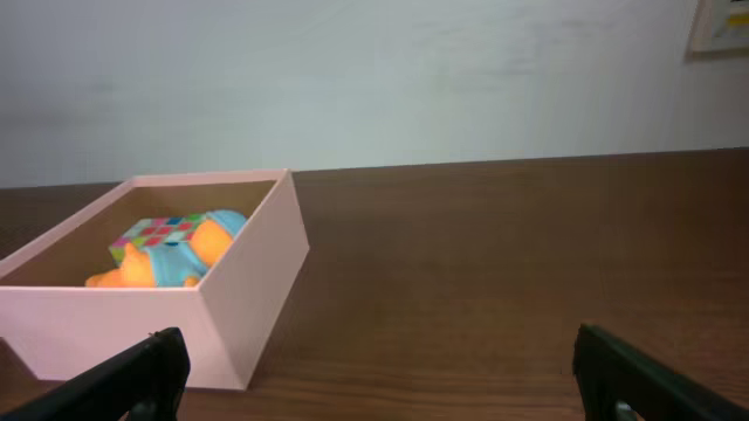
The forward distance from the fingertips along the gripper's axis to the yellow toy at column 162, row 264 is 0.16 m.
The lateral shift required before the jaws line up with the yellow toy at column 162, row 264 is 0.15 m left.
In the photo, the blue cap at column 227, row 218 is found to the left of the gripper.
